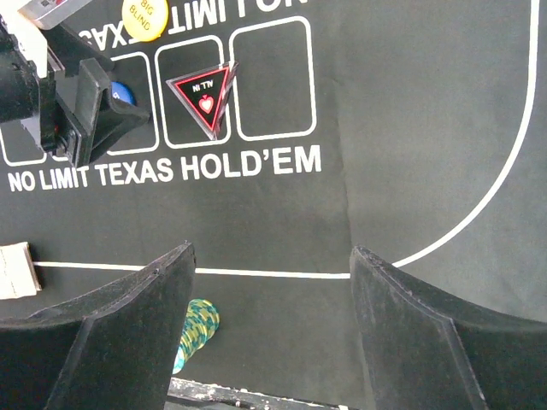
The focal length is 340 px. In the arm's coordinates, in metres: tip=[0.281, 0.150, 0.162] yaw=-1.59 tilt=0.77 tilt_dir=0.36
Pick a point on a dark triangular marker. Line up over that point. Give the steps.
Dark triangular marker: at (203, 90)
Where the gripper would land: (330, 205)
Offset right in the picture ≈ -0.116 m
Offset up in the picture ≈ 0.100 m
Picture right, in the arm's axes = (cos(yaw), sin(yaw)) = (cos(-1.59), sin(-1.59)) = (-0.019, -1.000)
Picture up, in the arm's axes = (-sin(yaw), cos(yaw)) = (1.000, -0.019)
Move = offset right × picture right + offset up × picture up = -0.116 × (-0.019, -1.000) + 0.100 × (1.000, -0.019) = (0.102, 0.114) m
Goal = tip + move = (0.281, 0.150) + (0.102, 0.114) = (0.383, 0.264) m
Distance to move = √(0.102² + 0.114²) = 0.153 m
Lined up before moving (within 0.02 m)? 0.153 ≥ 0.02, so no
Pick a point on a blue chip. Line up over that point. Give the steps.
Blue chip: at (120, 89)
Where the gripper would land: (330, 205)
Offset right in the picture ≈ -0.209 m
Offset up in the picture ≈ 0.106 m
Picture right, in the arm's axes = (cos(yaw), sin(yaw)) = (cos(-1.59), sin(-1.59)) = (-0.019, -1.000)
Picture up, in the arm's axes = (-sin(yaw), cos(yaw)) = (1.000, -0.019)
Move = offset right × picture right + offset up × picture up = -0.209 × (-0.019, -1.000) + 0.106 × (1.000, -0.019) = (0.110, 0.207) m
Goal = tip + move = (0.281, 0.150) + (0.110, 0.207) = (0.391, 0.357) m
Distance to move = √(0.110² + 0.207²) = 0.234 m
Lined up before moving (within 0.02 m)? 0.234 ≥ 0.02, so no
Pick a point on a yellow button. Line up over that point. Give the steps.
Yellow button: at (145, 17)
Where the gripper would land: (330, 205)
Offset right in the picture ≈ -0.175 m
Offset up in the picture ≈ 0.168 m
Picture right, in the arm's axes = (cos(yaw), sin(yaw)) = (cos(-1.59), sin(-1.59)) = (-0.019, -1.000)
Picture up, in the arm's axes = (-sin(yaw), cos(yaw)) = (1.000, -0.019)
Move = offset right × picture right + offset up × picture up = -0.175 × (-0.019, -1.000) + 0.168 × (1.000, -0.019) = (0.171, 0.172) m
Goal = tip + move = (0.281, 0.150) + (0.171, 0.172) = (0.452, 0.322) m
Distance to move = √(0.171² + 0.172²) = 0.243 m
Lined up before moving (within 0.02 m)? 0.243 ≥ 0.02, so no
